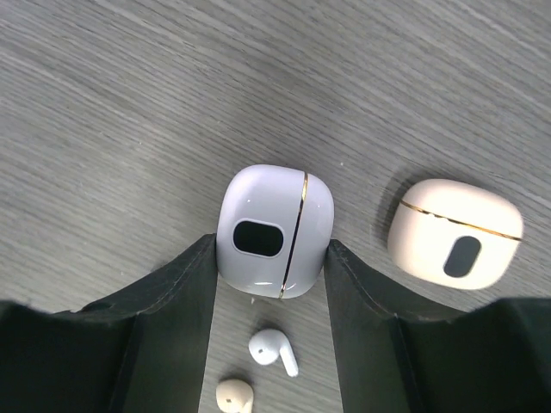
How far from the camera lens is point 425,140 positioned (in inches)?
5.88

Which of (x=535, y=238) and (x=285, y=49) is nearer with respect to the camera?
(x=285, y=49)

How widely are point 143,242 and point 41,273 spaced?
0.171 ft

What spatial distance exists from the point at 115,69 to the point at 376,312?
0.451 feet

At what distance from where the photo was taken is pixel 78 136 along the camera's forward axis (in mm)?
145

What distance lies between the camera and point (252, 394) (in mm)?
173

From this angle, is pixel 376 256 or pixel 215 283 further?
pixel 376 256

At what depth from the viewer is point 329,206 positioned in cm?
12.9

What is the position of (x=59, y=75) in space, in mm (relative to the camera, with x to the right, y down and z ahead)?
(-91, -55, 139)

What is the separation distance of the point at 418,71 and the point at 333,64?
0.121 ft

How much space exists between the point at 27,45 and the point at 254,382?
0.611 feet

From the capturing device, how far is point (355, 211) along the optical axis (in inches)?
6.14

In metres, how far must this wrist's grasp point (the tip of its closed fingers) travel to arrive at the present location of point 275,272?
0.02

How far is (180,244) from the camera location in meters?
0.16

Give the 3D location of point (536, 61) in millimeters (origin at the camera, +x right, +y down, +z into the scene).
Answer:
(111, -62, 143)

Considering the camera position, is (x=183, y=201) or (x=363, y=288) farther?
(x=183, y=201)

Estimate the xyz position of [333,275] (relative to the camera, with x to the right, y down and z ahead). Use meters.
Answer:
(0.020, 0.024, 0.116)

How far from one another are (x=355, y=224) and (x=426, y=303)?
0.08 m

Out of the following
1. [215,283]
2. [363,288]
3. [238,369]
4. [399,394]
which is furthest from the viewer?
[238,369]

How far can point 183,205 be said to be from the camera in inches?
6.03

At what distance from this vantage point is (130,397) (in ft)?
0.21

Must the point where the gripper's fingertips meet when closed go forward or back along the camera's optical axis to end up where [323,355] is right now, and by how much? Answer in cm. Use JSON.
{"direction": "forward", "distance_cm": 2.4}

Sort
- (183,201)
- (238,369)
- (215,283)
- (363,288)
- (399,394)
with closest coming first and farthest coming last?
(399,394), (363,288), (215,283), (183,201), (238,369)

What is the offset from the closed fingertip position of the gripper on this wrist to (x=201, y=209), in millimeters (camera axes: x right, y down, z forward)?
(-31, -16, 4)

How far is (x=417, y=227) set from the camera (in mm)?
137

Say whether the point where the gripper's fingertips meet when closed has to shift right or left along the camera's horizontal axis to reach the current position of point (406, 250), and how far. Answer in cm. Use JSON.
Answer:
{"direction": "right", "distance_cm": 5.7}
